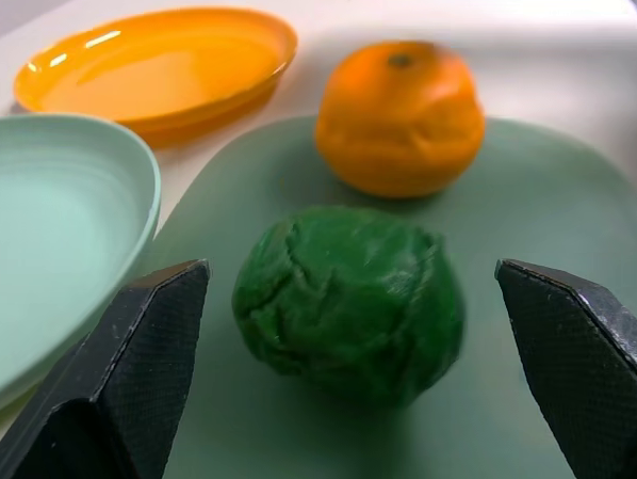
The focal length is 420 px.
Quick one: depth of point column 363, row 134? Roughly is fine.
about 0.17 m

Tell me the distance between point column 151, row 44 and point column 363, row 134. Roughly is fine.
about 0.28 m

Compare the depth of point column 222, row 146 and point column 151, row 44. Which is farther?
point column 151, row 44

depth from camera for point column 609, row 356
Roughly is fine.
about 0.06 m

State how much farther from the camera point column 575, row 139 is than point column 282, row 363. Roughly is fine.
about 0.11 m

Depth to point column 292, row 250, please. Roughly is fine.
about 0.11 m

